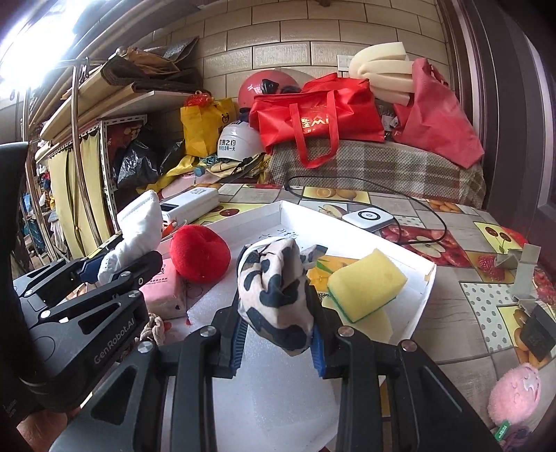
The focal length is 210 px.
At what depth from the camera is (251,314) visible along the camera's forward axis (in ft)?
0.26

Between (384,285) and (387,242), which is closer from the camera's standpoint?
(384,285)

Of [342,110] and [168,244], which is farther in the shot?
[342,110]

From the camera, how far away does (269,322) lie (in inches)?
2.98

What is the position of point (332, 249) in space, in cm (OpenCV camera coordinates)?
(7.4, 1.8, 27.1)

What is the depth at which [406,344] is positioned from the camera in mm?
63

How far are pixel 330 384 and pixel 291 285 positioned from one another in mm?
102

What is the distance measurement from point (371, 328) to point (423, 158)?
0.56 meters

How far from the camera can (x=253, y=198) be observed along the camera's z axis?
478 millimetres

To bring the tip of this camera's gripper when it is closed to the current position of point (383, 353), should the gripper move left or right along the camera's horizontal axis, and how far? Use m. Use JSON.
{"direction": "right", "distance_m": 0.041}

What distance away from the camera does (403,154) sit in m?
0.50

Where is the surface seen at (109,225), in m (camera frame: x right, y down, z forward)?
(-0.794, -0.048, 0.803)

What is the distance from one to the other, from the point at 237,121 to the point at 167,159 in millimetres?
322

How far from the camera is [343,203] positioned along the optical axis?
1.409 ft

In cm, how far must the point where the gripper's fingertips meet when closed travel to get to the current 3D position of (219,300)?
7.3

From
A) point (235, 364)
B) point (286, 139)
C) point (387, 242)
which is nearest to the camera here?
point (235, 364)

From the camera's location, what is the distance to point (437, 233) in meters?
0.31

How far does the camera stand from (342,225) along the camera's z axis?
0.26m

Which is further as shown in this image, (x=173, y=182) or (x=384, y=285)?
(x=173, y=182)

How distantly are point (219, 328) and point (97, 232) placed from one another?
2.887 ft

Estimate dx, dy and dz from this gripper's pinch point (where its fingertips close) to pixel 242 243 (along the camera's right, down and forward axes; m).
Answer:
(-0.047, -0.025, 0.165)

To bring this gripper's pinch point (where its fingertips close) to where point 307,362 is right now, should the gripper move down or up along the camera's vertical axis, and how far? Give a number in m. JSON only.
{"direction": "down", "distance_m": 0.060}

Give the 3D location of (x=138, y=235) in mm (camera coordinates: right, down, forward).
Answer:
(-101, 0, 135)

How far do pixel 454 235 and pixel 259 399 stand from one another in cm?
40.6

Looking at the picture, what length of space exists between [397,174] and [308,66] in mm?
618

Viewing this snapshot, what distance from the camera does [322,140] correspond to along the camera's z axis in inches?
21.63

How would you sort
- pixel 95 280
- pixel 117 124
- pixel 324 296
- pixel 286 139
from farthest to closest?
pixel 117 124 > pixel 286 139 > pixel 324 296 > pixel 95 280
